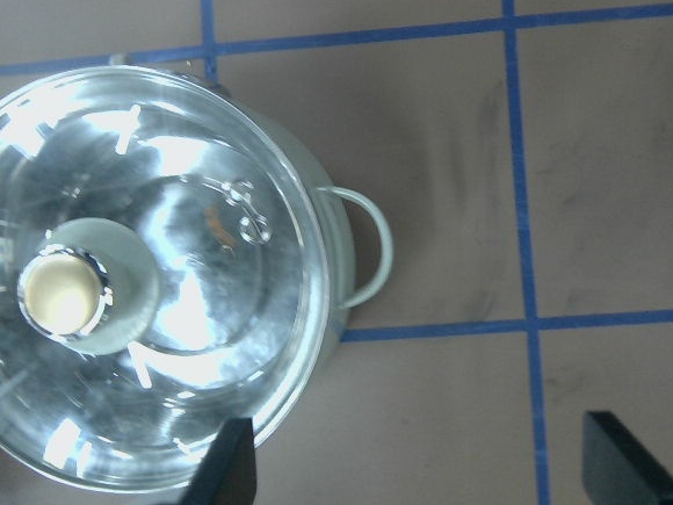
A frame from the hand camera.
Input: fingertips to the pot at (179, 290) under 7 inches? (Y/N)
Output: N
